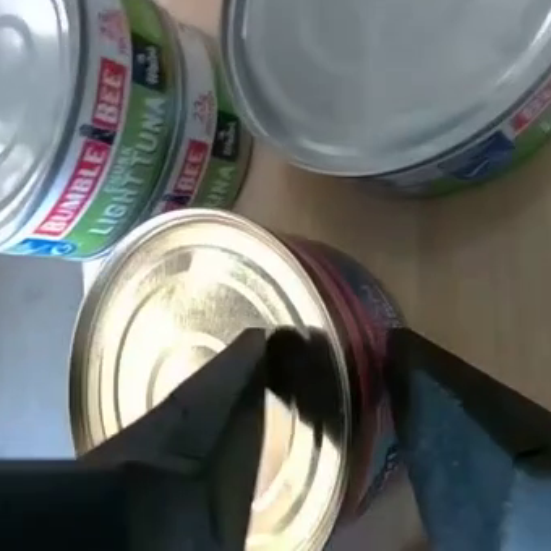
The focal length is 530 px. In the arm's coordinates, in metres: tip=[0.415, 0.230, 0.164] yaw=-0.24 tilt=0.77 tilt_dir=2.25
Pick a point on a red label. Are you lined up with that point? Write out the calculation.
Red label: pixel (358, 302)
Spot straight below the gripper: (333, 355)
Offset right in the image ≈ 0.005 m
Offset up in the image ≈ 0.012 m
Image right, in the arm's axes = (cos(yaw), sin(yaw)) = (cos(-0.24), sin(-0.24)) = (0.971, -0.238)
Image up, in the arm's axes = (-sin(yaw), cos(yaw)) = (0.238, 0.971)
Move = offset right * image right + offset up * image up = 0.005 * (0.971, -0.238) + 0.012 * (0.238, 0.971) = (0.008, 0.010) m
New position = tip + move = (0.415, 0.230) + (0.008, 0.010) = (0.423, 0.240) m
Distance to move = sqrt(0.008^2 + 0.010^2) = 0.013 m
Lined up (within 0.02 m)? 0.013 < 0.02, so yes
